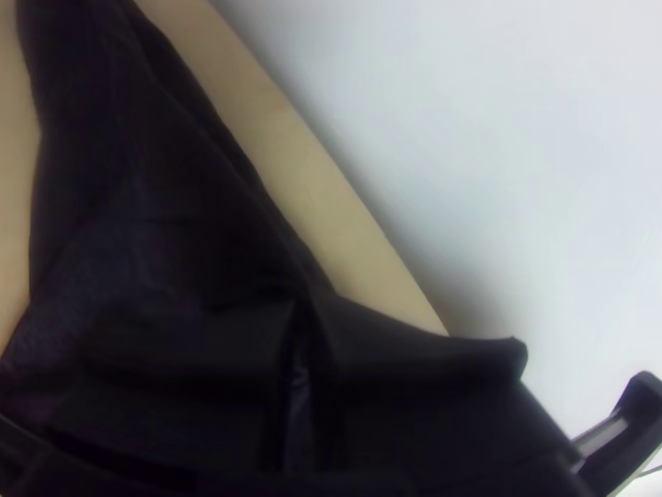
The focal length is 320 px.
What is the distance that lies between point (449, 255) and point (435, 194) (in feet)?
0.274

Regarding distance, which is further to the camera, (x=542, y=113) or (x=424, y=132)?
(x=424, y=132)

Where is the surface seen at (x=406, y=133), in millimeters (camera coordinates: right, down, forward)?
(94, -136, 358)

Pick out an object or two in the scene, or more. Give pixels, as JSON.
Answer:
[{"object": "fabric", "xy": [139, 202]}]

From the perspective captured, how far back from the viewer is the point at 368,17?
0.307 metres

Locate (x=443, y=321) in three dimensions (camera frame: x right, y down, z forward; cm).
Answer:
(17.0, 11.3, 44.8)

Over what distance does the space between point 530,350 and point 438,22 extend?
43.2 cm

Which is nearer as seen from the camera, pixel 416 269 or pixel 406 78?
pixel 406 78

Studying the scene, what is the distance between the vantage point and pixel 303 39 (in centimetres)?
37.7

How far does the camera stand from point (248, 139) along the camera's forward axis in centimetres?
24.7

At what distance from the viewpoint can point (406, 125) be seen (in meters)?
0.352

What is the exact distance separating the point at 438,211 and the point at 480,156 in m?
0.091

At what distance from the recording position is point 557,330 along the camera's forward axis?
1.070 ft

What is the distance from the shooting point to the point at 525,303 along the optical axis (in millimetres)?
348

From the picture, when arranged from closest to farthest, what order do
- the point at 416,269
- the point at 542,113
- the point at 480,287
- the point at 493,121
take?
1. the point at 542,113
2. the point at 493,121
3. the point at 480,287
4. the point at 416,269

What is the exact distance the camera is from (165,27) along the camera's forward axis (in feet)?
0.788

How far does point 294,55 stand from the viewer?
39.9cm

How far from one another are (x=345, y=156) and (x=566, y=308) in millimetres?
368
